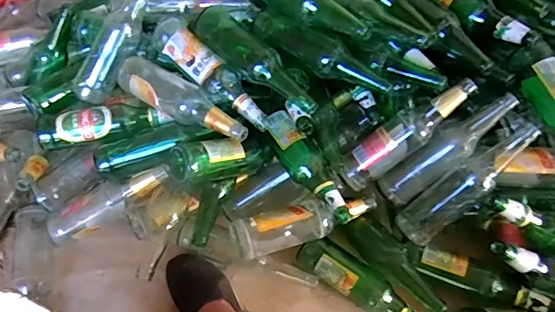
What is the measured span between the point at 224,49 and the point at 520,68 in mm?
513

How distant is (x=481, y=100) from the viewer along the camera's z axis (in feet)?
2.806

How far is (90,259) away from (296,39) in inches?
21.74

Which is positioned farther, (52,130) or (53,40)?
(53,40)

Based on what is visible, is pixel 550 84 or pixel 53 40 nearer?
pixel 550 84

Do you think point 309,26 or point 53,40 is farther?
point 53,40

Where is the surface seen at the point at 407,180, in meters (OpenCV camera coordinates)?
(0.225, 0.043, 0.795)

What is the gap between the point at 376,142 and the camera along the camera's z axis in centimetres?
77.1

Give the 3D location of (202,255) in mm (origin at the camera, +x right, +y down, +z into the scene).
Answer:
(-139, 184, 816)

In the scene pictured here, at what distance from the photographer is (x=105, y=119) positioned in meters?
0.760

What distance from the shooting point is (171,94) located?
31.08 inches

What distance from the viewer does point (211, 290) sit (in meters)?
0.763

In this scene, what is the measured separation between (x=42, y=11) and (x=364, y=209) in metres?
0.852

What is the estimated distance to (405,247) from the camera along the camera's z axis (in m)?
0.780

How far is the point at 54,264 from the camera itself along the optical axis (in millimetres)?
795

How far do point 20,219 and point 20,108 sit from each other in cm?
21.1

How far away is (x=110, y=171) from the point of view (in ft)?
2.484

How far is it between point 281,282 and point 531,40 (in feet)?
1.912

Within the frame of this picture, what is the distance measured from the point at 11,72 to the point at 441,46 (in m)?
0.872

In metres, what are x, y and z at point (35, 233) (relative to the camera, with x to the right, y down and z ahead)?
(-0.467, 0.149, 0.837)

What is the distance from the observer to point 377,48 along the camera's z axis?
745mm
